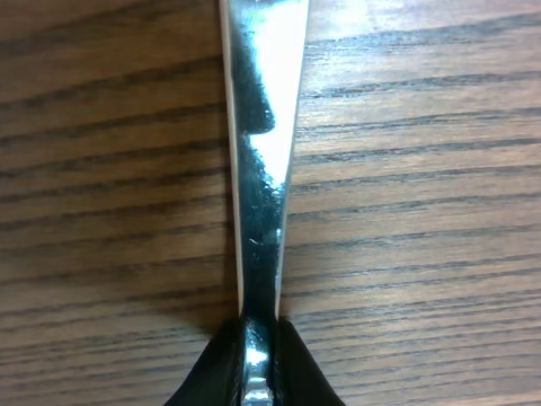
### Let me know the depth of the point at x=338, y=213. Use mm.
85

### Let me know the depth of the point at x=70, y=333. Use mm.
91

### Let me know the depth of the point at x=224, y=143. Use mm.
76

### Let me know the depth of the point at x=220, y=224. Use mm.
83

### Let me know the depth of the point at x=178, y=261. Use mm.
86

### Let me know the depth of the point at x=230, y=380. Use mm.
68

